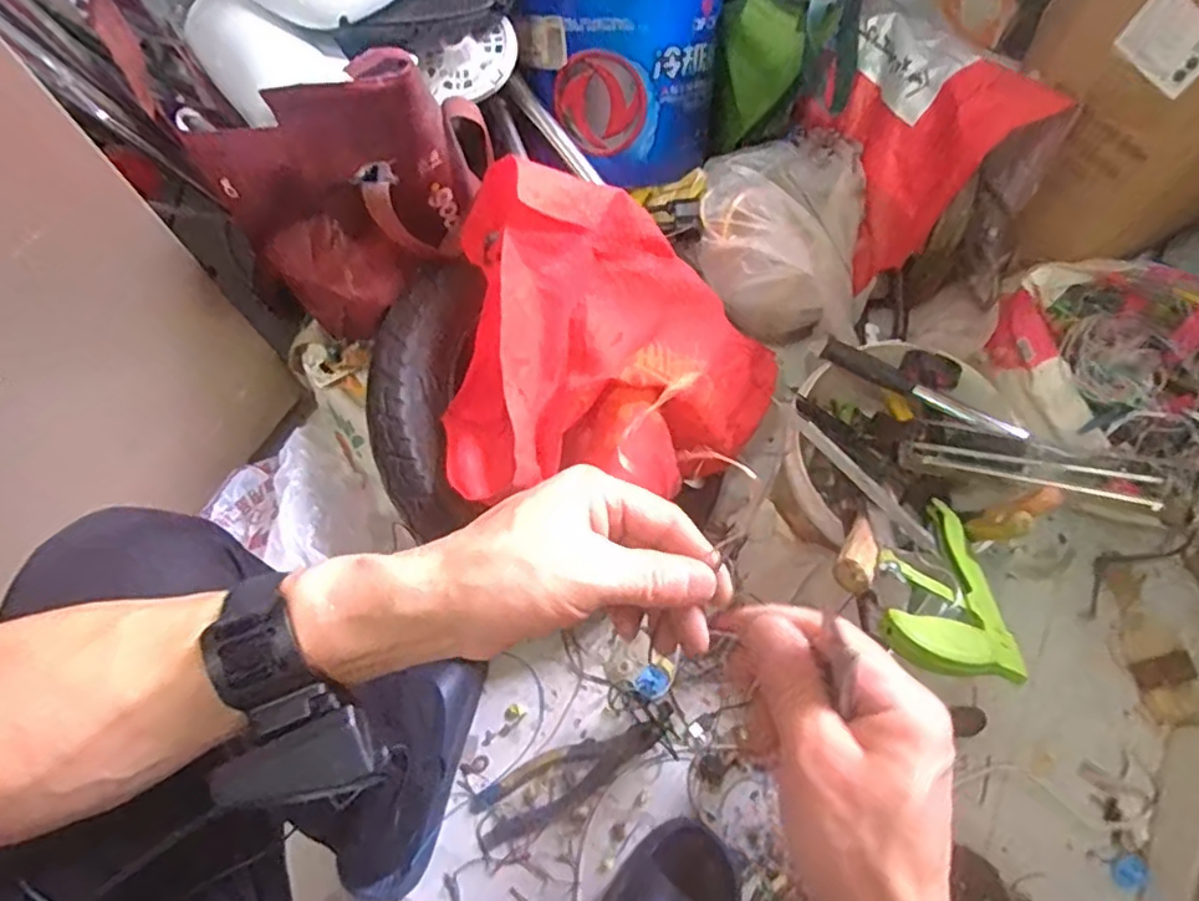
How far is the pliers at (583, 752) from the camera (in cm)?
71.6
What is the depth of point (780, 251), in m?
0.788
